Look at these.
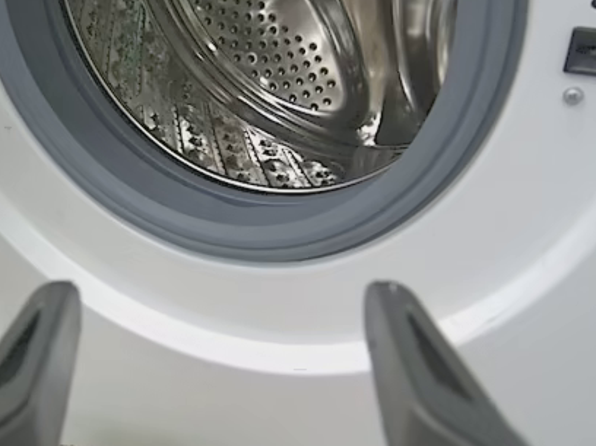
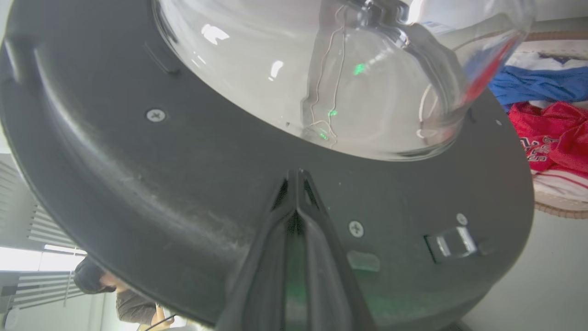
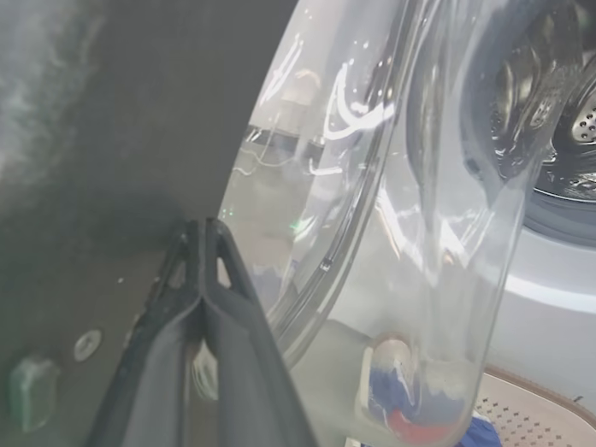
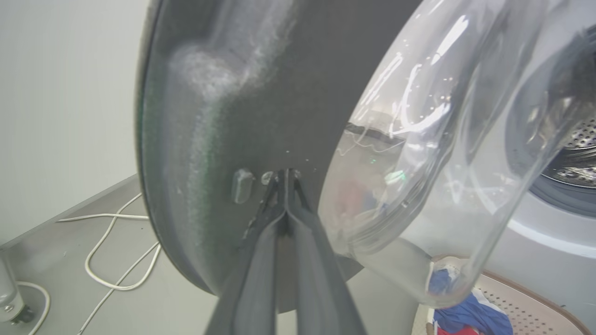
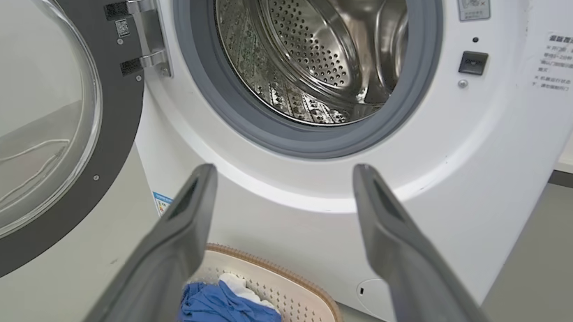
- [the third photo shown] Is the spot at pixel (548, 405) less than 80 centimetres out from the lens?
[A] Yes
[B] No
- A
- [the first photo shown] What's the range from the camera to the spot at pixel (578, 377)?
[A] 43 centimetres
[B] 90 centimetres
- A
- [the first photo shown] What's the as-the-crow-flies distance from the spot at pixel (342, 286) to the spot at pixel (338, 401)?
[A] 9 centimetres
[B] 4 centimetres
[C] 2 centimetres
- A
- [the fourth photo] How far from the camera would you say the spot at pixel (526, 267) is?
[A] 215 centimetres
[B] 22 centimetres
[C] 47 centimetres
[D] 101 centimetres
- C
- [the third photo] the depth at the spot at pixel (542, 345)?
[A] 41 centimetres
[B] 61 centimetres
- B
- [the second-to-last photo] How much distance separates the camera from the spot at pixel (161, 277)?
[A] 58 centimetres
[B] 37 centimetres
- A
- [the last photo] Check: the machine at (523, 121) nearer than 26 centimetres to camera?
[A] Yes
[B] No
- B
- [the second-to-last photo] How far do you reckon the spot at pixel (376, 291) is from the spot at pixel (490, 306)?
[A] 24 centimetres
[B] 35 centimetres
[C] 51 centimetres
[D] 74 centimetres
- A
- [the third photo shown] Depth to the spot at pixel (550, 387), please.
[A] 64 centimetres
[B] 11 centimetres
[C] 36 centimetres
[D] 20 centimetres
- A
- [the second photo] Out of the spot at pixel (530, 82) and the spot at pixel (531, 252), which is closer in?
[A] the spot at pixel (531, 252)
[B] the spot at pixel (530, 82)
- B
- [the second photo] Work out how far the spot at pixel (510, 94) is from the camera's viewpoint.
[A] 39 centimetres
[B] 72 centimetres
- A
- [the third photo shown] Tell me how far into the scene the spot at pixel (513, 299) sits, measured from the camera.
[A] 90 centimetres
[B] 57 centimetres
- B
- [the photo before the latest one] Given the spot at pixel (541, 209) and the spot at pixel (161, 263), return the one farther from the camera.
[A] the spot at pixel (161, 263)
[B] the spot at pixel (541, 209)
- A
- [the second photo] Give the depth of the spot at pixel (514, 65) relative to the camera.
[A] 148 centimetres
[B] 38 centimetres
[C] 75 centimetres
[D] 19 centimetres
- B
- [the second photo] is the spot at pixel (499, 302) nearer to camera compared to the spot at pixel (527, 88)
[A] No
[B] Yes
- A
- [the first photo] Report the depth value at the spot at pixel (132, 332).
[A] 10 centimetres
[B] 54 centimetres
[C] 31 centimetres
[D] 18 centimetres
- B
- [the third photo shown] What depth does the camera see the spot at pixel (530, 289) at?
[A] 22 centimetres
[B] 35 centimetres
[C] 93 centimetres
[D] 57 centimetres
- D
